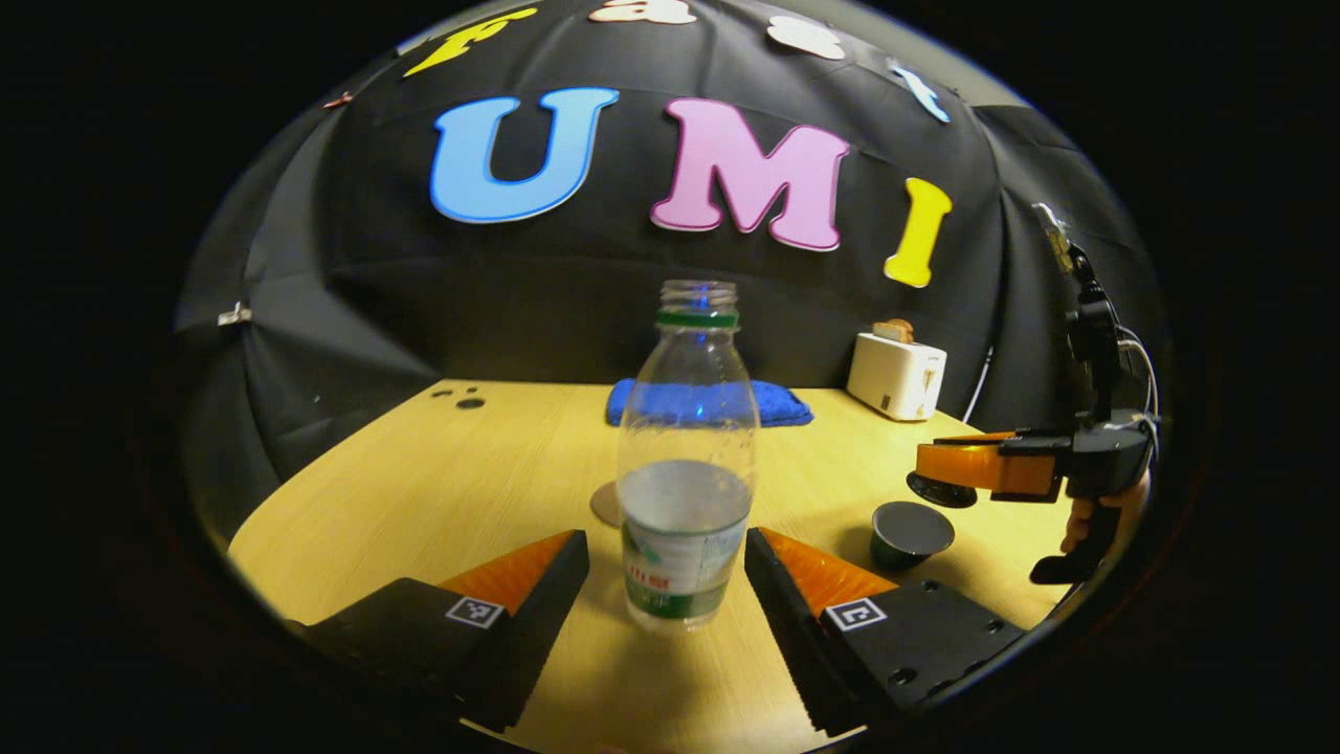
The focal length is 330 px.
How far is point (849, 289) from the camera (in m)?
0.555
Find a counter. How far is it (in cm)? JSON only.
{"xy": [440, 482], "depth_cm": 27.4}
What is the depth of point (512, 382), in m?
0.560
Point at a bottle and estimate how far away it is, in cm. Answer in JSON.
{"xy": [686, 461], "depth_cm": 11.5}
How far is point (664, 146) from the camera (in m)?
0.396
